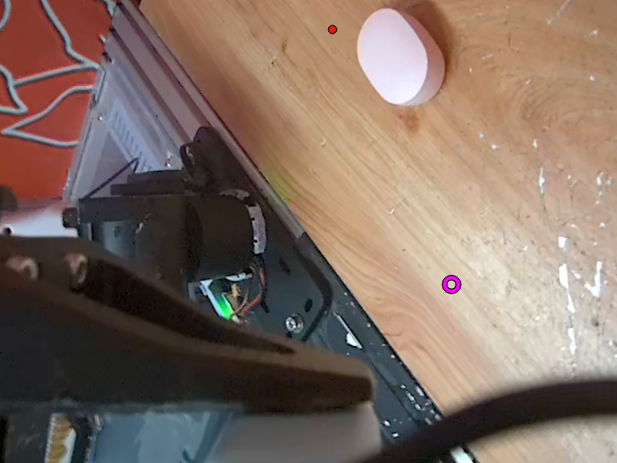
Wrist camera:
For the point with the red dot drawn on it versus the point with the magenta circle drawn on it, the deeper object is the point with the red dot drawn on it.
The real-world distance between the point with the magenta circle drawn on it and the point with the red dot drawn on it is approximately 18.6 cm.
